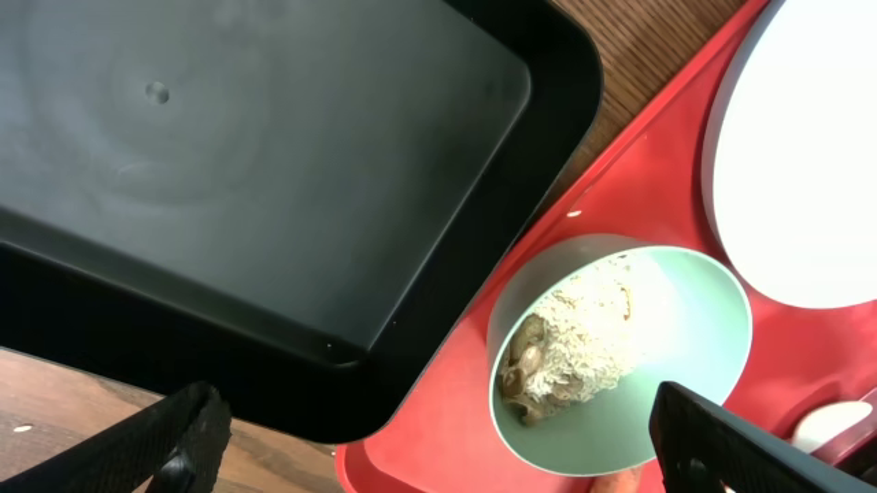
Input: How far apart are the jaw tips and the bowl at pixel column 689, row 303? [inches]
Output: about 6.6 inches
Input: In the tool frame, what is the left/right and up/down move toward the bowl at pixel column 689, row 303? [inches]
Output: 4.7 inches right / 1.7 inches down
